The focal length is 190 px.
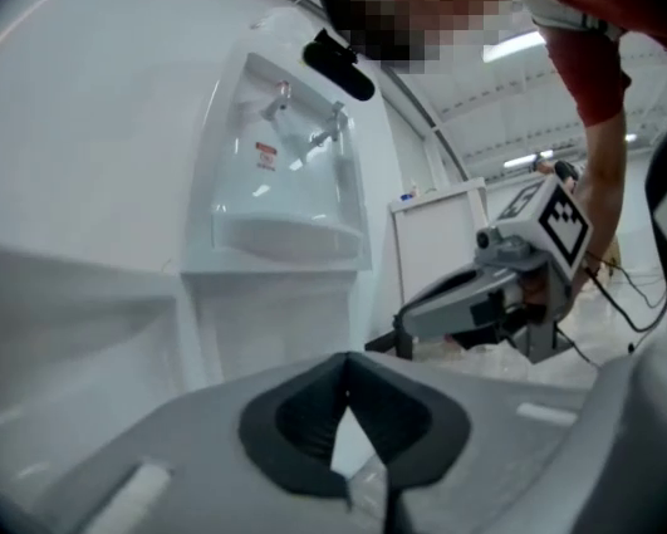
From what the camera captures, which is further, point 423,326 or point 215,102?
point 215,102

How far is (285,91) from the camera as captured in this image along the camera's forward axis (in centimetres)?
20.7

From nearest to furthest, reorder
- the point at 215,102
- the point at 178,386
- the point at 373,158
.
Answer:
the point at 178,386, the point at 215,102, the point at 373,158

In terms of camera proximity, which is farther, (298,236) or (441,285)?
(298,236)

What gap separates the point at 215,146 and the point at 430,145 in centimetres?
285.6

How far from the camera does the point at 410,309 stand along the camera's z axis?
0.146 m

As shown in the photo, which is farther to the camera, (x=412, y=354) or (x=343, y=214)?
(x=412, y=354)

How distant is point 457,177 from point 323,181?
11.378 ft

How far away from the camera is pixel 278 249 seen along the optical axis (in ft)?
0.614

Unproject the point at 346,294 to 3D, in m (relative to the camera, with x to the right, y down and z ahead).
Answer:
(0.023, 0.051, 0.343)

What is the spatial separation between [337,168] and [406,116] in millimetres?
2368

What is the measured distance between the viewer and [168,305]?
0.114 meters

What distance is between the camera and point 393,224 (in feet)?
3.285

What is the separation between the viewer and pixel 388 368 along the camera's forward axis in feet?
0.263

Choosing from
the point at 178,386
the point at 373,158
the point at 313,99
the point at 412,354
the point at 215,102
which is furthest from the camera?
the point at 373,158

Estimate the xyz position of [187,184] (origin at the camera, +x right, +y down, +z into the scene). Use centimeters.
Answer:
(-13.4, -7.5, 13.9)

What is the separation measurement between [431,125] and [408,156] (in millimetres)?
1011

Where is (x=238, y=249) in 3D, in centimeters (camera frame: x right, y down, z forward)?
(-8.8, -1.6, 16.3)

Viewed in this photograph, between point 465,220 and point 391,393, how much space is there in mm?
919

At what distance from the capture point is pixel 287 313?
0.837 feet

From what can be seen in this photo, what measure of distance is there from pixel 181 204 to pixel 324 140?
0.281 metres

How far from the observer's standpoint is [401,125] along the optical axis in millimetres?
1691

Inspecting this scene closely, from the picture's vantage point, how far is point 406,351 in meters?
0.721
